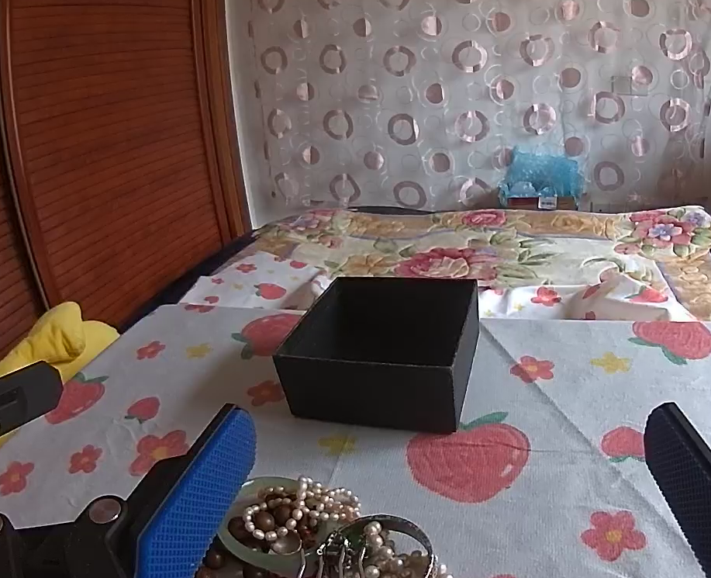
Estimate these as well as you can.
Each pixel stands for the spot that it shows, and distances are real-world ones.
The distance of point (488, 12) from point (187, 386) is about 79 inches.
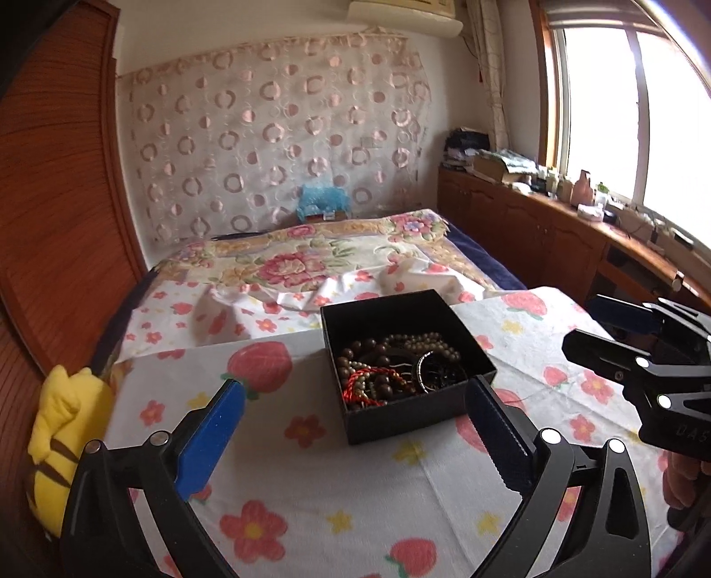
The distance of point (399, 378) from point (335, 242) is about 42 inches.
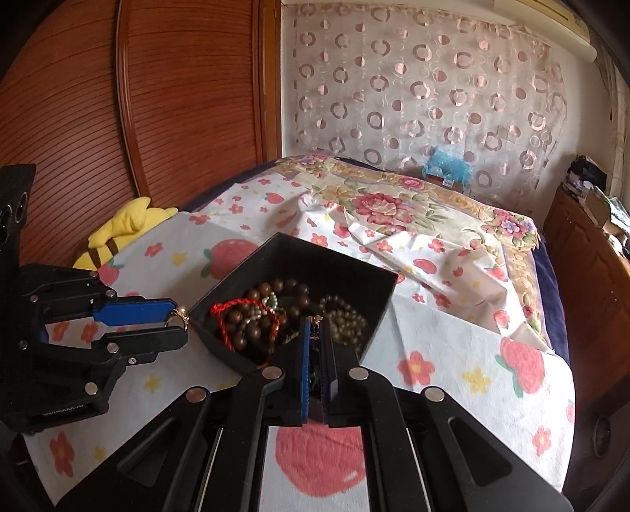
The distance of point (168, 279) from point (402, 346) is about 11 inches.
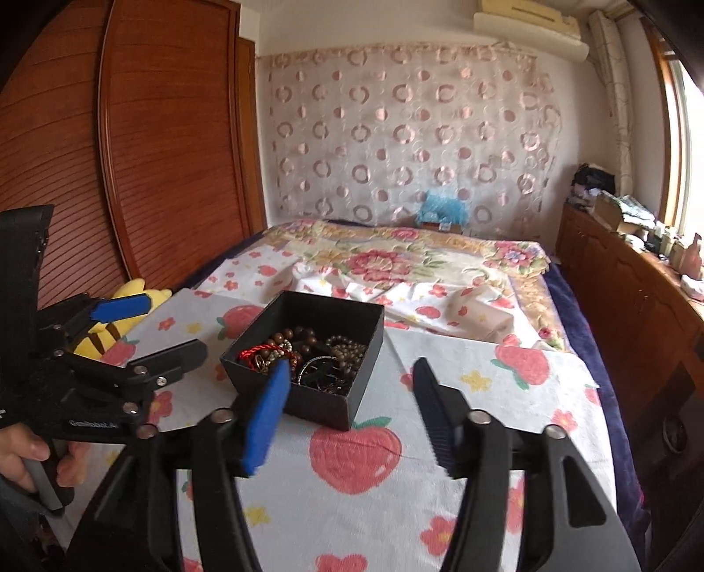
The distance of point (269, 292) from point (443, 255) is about 30 inches.
